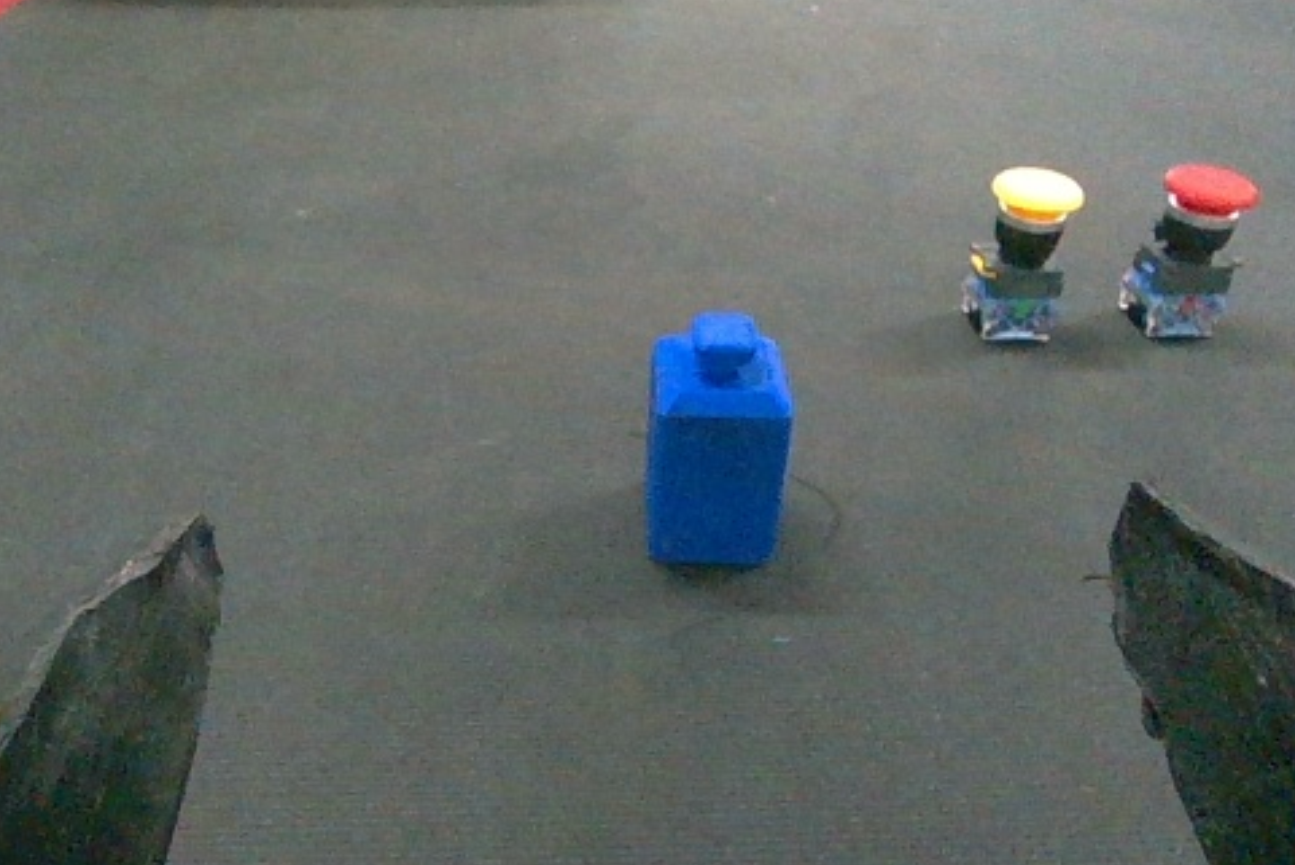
Could you tell me whether the blue bin near [720, 410] would fit into a gap 23 millimeters wide? Yes or no?
Answer:
No.
Tell me how far into the scene the blue bin near [720, 410] sits, measured from the camera. (in millimeters) A rough figure will do.
Answer:
In this image, the depth of the blue bin near [720, 410] is roughly 363 millimeters.
How far is the blue bin near [720, 410] located from the yellow button near [1037, 195] (millimeters)? A rough figure will do.
Answer:
The yellow button near [1037, 195] lies at a distance from the blue bin near [720, 410] of about 217 millimeters.
